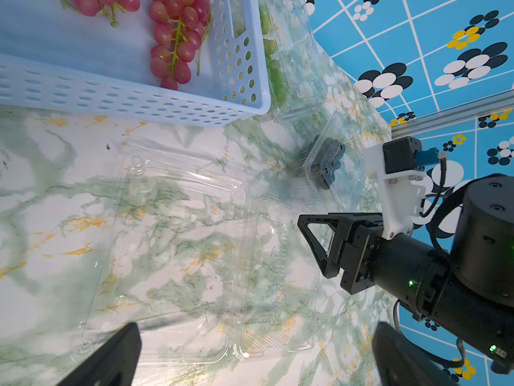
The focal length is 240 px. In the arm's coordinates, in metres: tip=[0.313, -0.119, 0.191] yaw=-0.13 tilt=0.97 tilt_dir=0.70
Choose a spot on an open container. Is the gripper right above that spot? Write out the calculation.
Open container: pixel (181, 258)
Spot straight below the gripper: (118, 286)
Gap right in the image ≈ 0.061 m
Gap up in the image ≈ 0.022 m
Image right, in the arm's axes = (cos(yaw), sin(yaw)) = (cos(-0.13), sin(-0.13)) = (0.992, -0.130)
Image up, in the arm's axes = (-sin(yaw), cos(yaw)) = (0.130, 0.992)
Move = gap right * image right + gap up * image up = 0.061 * (0.992, -0.130) + 0.022 * (0.130, 0.992) = (0.063, 0.014) m
New position = tip + move = (0.313, -0.119) + (0.063, 0.014) = (0.376, -0.105) m
Length of the move = sqrt(0.063^2 + 0.014^2) = 0.065 m
Lined up (within 0.02 m)? 0.065 >= 0.02, so no
